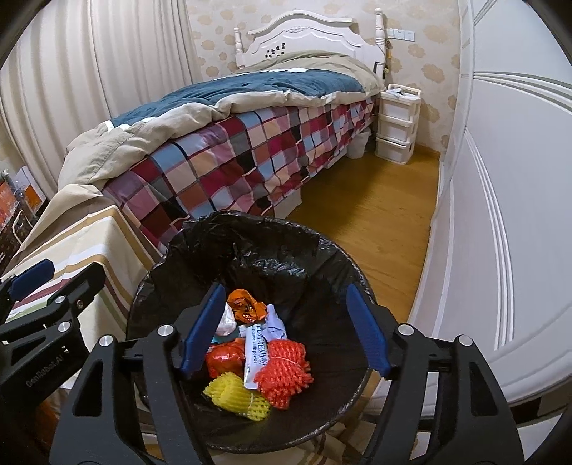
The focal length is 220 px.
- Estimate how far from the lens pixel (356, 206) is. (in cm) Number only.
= 115.4
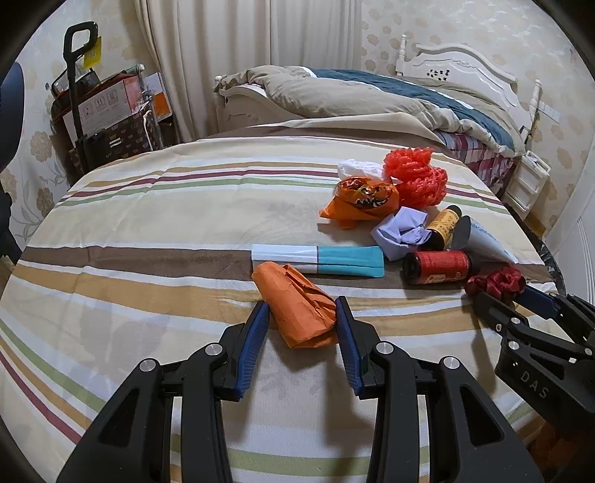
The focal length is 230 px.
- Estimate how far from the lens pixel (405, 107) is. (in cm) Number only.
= 39.6
